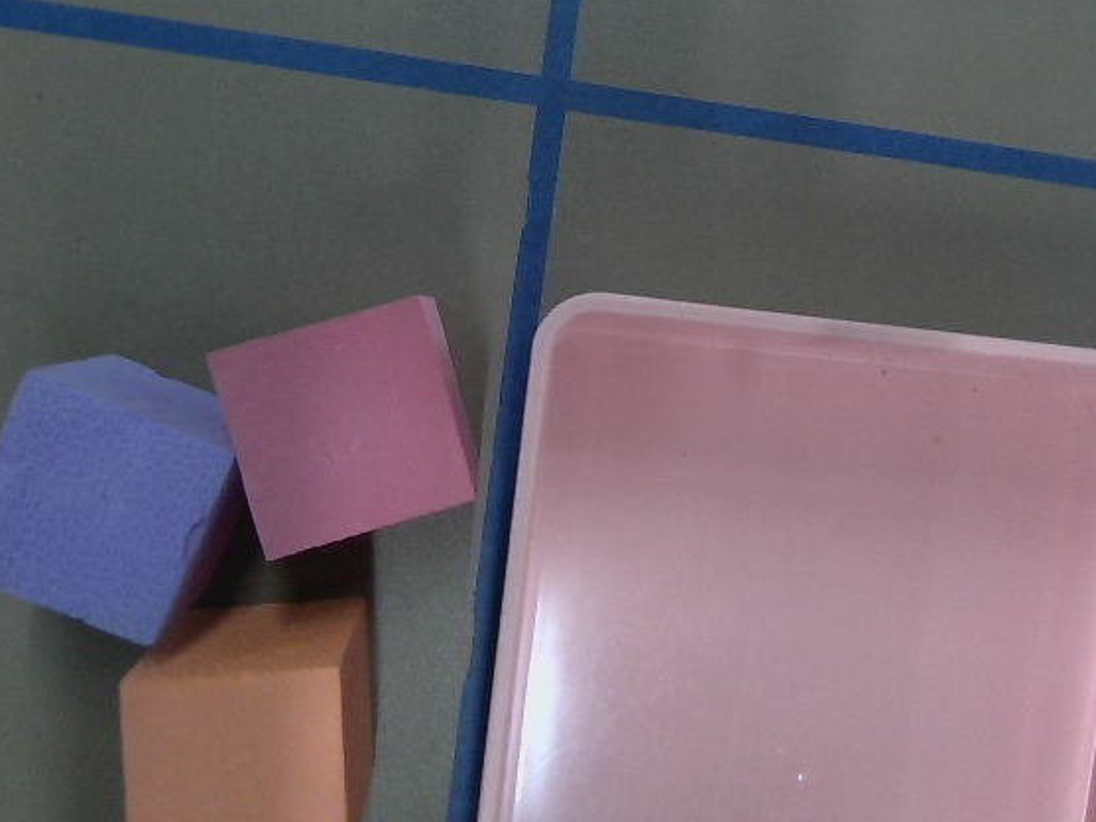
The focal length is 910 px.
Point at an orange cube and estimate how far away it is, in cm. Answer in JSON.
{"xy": [252, 714], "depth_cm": 25.3}
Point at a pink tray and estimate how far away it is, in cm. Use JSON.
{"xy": [833, 569], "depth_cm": 32.5}
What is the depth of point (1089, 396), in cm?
32.9
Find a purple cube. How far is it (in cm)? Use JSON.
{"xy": [95, 498], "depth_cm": 24.6}
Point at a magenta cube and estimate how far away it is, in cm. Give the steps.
Pixel: (341, 425)
Edge pixels: (319, 323), (375, 528)
Size in the image = √((375 − 319)² + (528 − 323)²) = 213 px
Actual size ≈ 5.9 cm
Depth = focal length × actual size / size in the image = 910 × 5.9 / 213 = 25.2 cm
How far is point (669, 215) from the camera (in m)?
0.31
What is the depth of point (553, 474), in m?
0.31
